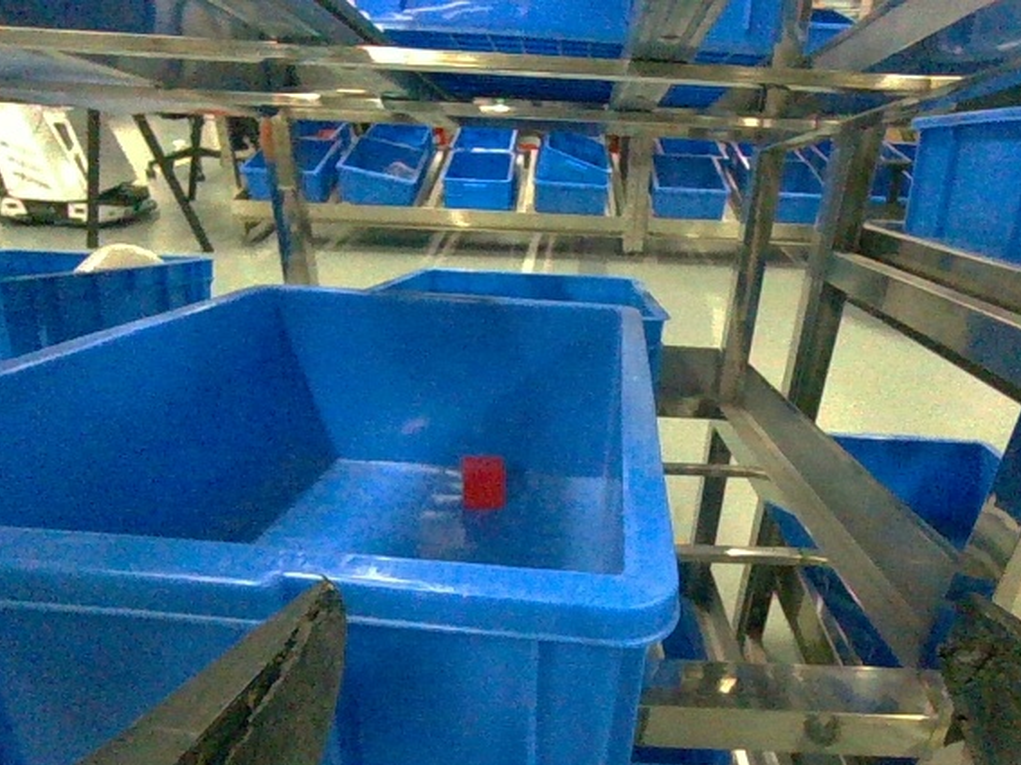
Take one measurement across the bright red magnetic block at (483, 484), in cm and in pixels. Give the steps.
Real span ~ 4.6 cm
Endpoints: (483, 456), (483, 508)
Span in the image = 508 - 456 = 52 px
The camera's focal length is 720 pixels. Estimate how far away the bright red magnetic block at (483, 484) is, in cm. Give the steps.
Depth = focal length * real span / span in the image = 720 * 4.6 / 52 = 63.7 cm
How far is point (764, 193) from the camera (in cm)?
97.2
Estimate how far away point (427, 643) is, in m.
0.23
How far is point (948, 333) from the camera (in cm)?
67.4
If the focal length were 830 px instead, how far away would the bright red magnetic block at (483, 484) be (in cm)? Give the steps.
Depth = focal length * real span / span in the image = 830 * 4.6 / 52 = 73.4 cm
